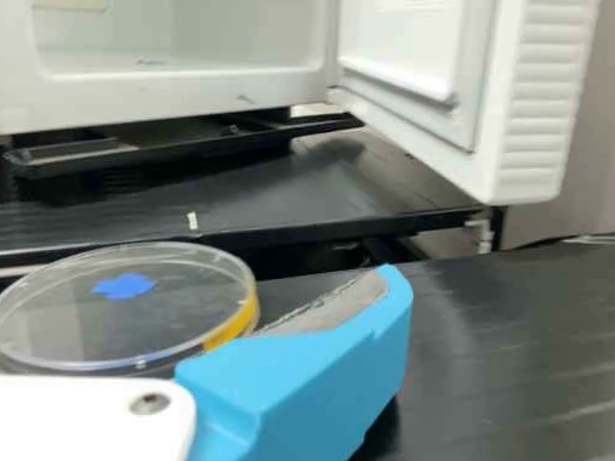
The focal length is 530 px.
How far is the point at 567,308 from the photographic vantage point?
21.6 centimetres

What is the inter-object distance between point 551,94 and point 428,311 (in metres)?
0.108

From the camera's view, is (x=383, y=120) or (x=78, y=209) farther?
(x=383, y=120)

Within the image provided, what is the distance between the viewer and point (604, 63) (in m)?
0.325

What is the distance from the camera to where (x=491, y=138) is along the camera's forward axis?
0.774 ft

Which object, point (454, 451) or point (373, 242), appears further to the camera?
point (373, 242)

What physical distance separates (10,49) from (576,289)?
13.47 inches

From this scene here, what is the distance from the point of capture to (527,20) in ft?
0.693

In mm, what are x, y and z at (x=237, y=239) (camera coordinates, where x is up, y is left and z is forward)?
(-5, 40, 301)

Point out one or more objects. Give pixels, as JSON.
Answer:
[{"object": "nearby dish", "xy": [112, 328]}]

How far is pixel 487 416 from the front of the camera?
161mm

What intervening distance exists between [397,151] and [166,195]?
21.9 cm

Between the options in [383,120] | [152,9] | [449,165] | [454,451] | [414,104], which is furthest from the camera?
[152,9]

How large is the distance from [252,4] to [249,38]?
0.035 m

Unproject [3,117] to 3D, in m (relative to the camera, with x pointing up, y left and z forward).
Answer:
(0.071, 0.189, 0.335)

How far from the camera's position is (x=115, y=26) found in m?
0.624

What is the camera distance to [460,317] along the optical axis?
21.1 centimetres

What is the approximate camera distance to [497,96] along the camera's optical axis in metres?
0.230
